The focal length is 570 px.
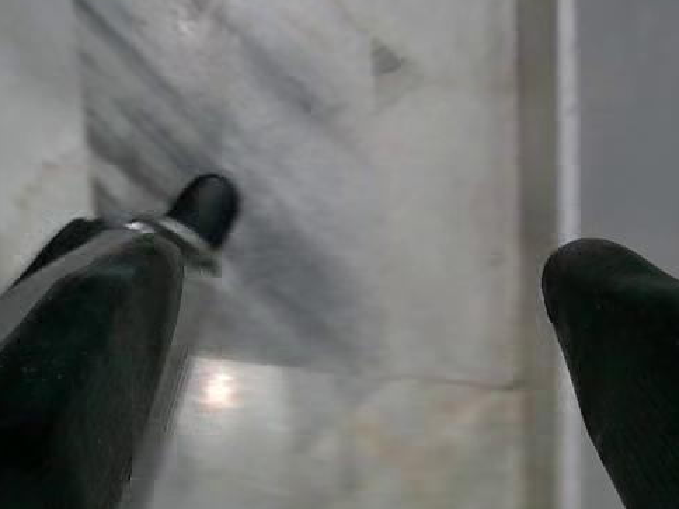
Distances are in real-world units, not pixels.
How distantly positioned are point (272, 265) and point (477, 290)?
0.245 metres

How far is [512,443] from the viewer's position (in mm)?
719

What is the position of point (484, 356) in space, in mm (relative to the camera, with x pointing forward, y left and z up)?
(697, -173, -122)

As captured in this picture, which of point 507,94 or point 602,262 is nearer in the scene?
point 602,262

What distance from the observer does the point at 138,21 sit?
58.7cm

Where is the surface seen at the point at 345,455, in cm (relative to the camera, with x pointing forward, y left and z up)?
(68.5, -0.6, -23.7)

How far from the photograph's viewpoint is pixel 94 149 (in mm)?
595

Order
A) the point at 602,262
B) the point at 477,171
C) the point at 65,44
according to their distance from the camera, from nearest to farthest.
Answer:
the point at 602,262 < the point at 65,44 < the point at 477,171

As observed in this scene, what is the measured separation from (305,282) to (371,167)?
151mm

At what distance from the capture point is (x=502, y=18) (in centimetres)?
65.0

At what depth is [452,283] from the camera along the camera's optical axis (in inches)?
26.72

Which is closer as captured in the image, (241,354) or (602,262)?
(602,262)

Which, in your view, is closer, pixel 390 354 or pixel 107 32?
pixel 107 32

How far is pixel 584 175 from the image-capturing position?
1.888 ft

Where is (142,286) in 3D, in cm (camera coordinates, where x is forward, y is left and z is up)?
(8.4, 2.9, -0.5)

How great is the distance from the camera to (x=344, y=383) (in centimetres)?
67.3

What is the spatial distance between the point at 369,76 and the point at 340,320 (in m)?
0.280

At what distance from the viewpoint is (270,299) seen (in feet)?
2.119

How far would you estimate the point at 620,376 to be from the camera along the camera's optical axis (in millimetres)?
81

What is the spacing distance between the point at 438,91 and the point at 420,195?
120 millimetres

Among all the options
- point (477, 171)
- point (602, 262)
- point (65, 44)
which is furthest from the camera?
point (477, 171)

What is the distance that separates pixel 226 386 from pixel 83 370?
609 millimetres
